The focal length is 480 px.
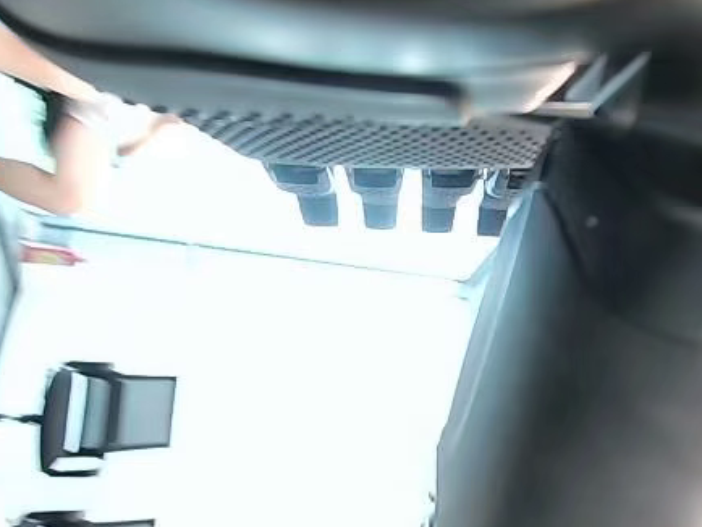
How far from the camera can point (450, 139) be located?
62 mm

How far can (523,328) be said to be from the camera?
58 millimetres

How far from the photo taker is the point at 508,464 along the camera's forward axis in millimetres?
59

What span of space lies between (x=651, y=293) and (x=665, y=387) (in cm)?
1.1

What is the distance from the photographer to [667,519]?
2.11 inches

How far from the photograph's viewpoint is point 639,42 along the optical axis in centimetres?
4.1

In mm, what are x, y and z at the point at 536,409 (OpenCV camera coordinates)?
(23, 18, 56)

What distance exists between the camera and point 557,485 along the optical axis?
0.182 ft

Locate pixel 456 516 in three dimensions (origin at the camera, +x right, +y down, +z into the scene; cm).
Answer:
(1.5, 3.7, 6.7)

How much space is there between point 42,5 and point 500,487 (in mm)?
69

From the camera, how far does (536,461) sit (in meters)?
0.06

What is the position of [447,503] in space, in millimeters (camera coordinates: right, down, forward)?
(14, 36, 69)

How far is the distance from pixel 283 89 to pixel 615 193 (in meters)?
0.04

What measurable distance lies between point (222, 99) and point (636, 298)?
0.157 ft

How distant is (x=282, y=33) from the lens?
1.69 inches

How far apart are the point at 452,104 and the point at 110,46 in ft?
0.10

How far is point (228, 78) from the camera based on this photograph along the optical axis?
49 millimetres
